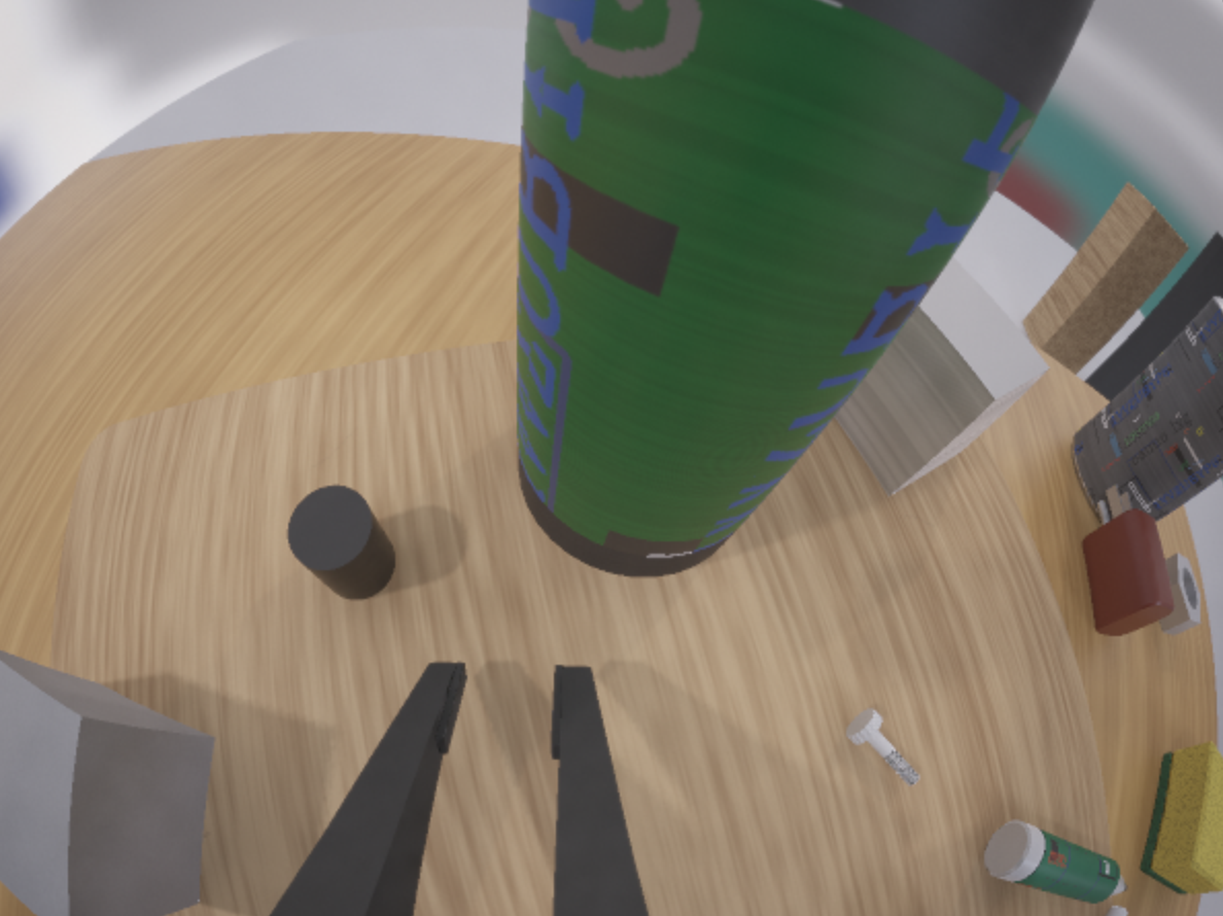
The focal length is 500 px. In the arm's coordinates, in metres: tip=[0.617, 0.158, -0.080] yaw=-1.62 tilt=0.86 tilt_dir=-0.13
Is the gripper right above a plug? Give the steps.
Plug: pixel (1125, 569)
Where the gripper would land, going straight down: (511, 678)
Error right in the image: about 0.233 m
Error up in the image: about 0.012 m
Image right, in the arm's axes = (cos(yaw), sin(yaw)) = (cos(-1.62), sin(-1.62)) = (-0.049, -0.999)
Image up, in the arm's axes = (-sin(yaw), cos(yaw)) = (0.999, -0.049)
Move = error right * image right + error up * image up = 0.233 * (-0.049, -0.999) + 0.012 * (0.999, -0.049) = (0.001, -0.233) m
New position = tip + move = (0.617, 0.158) + (0.001, -0.233) = (0.618, -0.075) m
Distance to move = sqrt(0.001^2 + (-0.233)^2) = 0.233 m
Lined up (within 0.02 m)? 0.233 >= 0.02, so no
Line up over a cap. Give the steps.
Cap: pixel (342, 542)
Where the gripper would land, going straight down: (511, 678)
Error right in the image: about -0.035 m
Error up in the image: about 0.022 m
Image right, in the arm's axes = (cos(yaw), sin(yaw)) = (cos(-1.62), sin(-1.62)) = (-0.049, -0.999)
Image up, in the arm's axes = (-sin(yaw), cos(yaw)) = (0.999, -0.049)
Move = error right * image right + error up * image up = -0.035 * (-0.049, -0.999) + 0.022 * (0.999, -0.049) = (0.024, 0.034) m
New position = tip + move = (0.617, 0.158) + (0.024, 0.034) = (0.641, 0.192) m
Distance to move = sqrt(0.024^2 + 0.034^2) = 0.042 m
Lined up before moving (within 0.02 m)? 0.042 >= 0.02, so no
